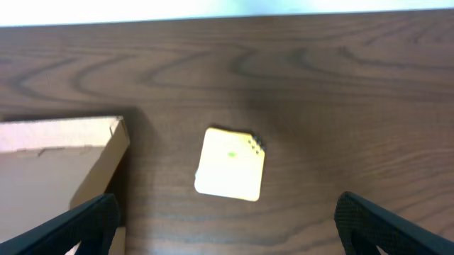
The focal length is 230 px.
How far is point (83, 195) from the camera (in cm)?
22.3
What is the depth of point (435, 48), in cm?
35.0
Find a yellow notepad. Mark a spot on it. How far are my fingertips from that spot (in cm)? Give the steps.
Where the fingertips would meet: pixel (224, 210), depth ~ 9.5 cm
Yellow notepad: pixel (232, 156), depth ~ 29.5 cm
Forward = object depth - fingertip depth = 29.5 - 9.5 = 20.0 cm
Right of the fingertips ~ 1.0 cm
Down from the fingertips ~ 0.4 cm
Straight-line distance = sqrt(forward**2 + right**2 + down**2) = sqrt(20.0**2 + 1.0**2 + 0.4**2) = 20.0 cm
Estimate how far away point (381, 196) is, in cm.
29.2
